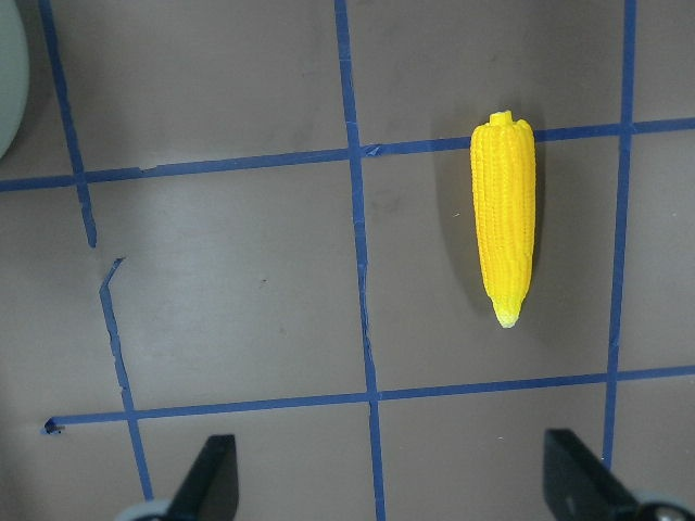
From the wrist camera's point of view, how high or low is the corn seen at (503, 154) relative to the gripper's aim?
=> 12 centimeters up
Along the approach direction, how far is the corn seen at (503, 154) past the fingertips?
=> 25 centimeters
right shift needed to reach the corn seen at (503, 154)?
=> yep
